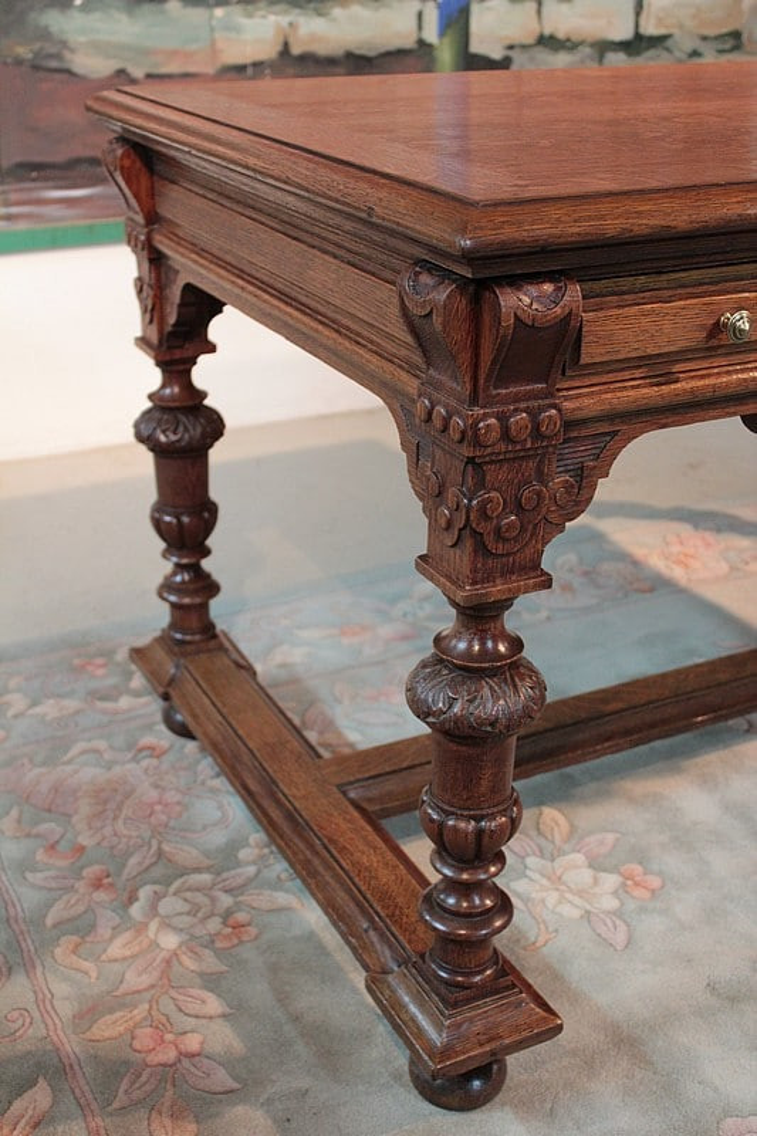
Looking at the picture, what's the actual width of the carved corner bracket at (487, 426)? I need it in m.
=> 0.12m or so.
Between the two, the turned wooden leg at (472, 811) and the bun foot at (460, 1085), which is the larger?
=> Going with the turned wooden leg.
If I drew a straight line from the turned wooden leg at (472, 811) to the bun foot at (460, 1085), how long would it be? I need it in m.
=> 0.27m
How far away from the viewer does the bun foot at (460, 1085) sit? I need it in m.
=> Roughly 1.86m.
